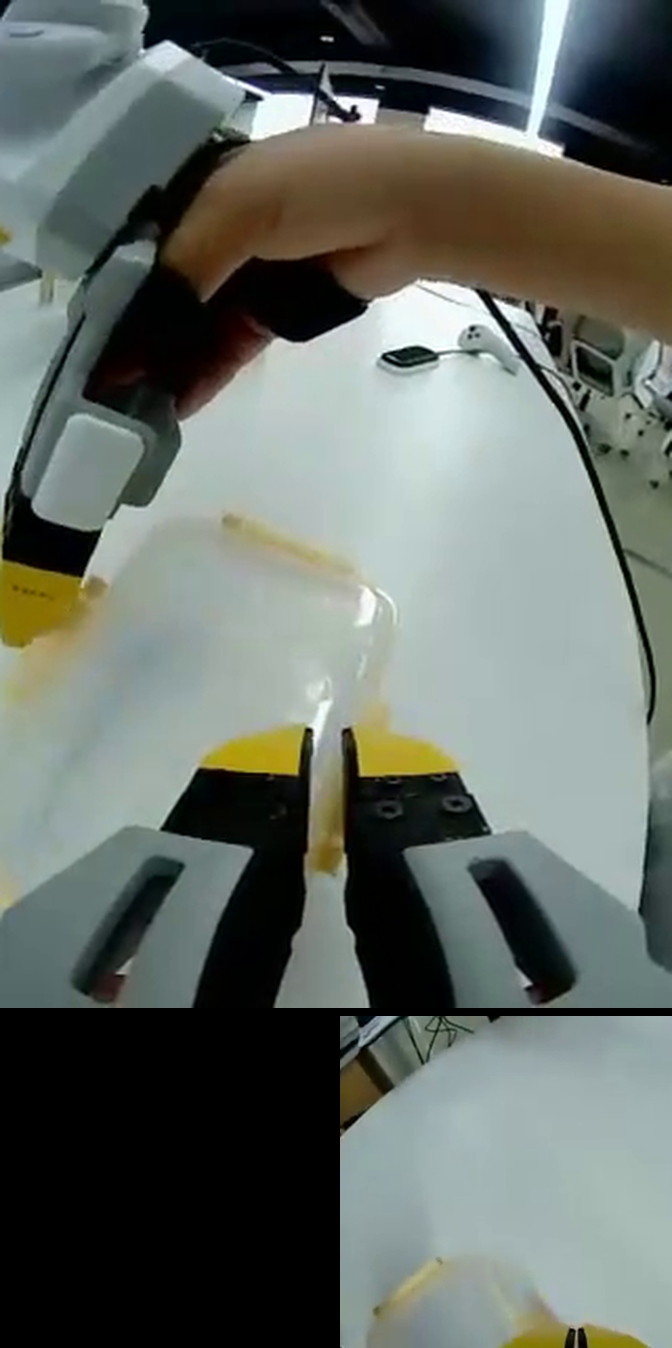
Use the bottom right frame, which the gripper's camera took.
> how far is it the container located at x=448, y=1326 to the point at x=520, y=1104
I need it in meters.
0.260 m
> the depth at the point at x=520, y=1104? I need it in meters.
0.355 m
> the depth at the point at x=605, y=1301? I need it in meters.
0.183 m
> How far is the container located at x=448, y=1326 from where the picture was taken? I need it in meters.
0.225 m
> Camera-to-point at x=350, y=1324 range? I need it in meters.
0.276 m
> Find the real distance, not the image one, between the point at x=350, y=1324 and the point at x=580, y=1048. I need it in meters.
0.463 m
